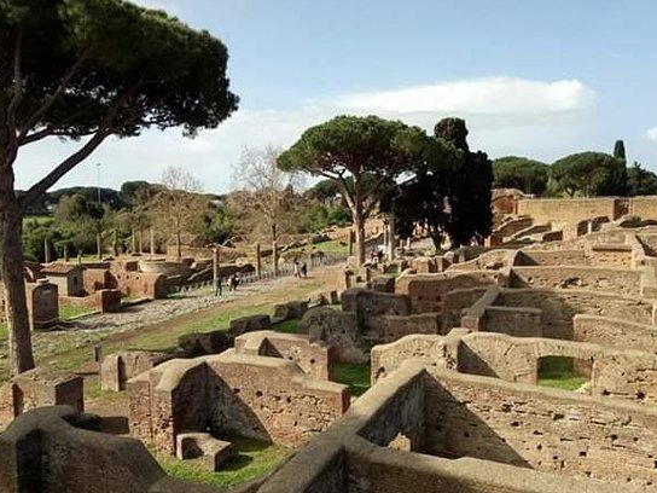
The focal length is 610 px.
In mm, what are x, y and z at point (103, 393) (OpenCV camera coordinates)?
(-4811, 3135, 12754)

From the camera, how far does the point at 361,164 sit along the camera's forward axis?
104 feet

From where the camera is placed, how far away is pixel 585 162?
226 feet

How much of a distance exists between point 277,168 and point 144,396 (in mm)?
28856

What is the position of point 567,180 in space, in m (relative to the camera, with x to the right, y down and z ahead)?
(26.78, -7.40, 69.76)

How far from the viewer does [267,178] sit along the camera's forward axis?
128ft

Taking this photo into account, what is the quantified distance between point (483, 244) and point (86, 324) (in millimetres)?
23076

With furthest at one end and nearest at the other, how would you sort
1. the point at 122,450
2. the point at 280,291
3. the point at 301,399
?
the point at 280,291 > the point at 301,399 > the point at 122,450

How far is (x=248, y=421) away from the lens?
382 inches

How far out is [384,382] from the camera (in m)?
7.34

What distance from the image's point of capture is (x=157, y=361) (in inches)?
490

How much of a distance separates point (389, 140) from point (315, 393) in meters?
23.1

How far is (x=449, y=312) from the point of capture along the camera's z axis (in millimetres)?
15266

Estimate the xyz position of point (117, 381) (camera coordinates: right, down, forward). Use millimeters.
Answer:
(-4526, 2893, 12839)

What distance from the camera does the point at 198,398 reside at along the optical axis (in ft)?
32.0

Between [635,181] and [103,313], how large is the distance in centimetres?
6835

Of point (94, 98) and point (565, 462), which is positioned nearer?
point (565, 462)

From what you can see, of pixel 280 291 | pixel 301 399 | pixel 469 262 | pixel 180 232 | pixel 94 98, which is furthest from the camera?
pixel 180 232

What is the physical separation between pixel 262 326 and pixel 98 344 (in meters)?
4.96

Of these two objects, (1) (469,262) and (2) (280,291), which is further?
(2) (280,291)

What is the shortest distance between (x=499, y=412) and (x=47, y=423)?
17.6ft

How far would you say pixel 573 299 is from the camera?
14.0 metres

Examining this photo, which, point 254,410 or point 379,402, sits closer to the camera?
point 379,402
